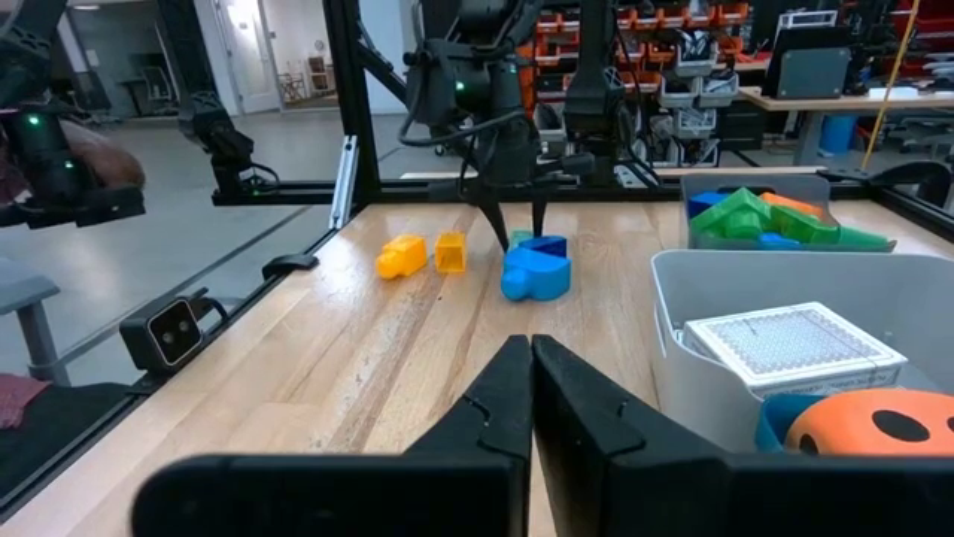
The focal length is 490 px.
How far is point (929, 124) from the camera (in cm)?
306.0
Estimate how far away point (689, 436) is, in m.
0.062
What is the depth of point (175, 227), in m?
3.201
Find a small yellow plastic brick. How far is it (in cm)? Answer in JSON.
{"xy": [403, 258], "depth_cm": 52.4}
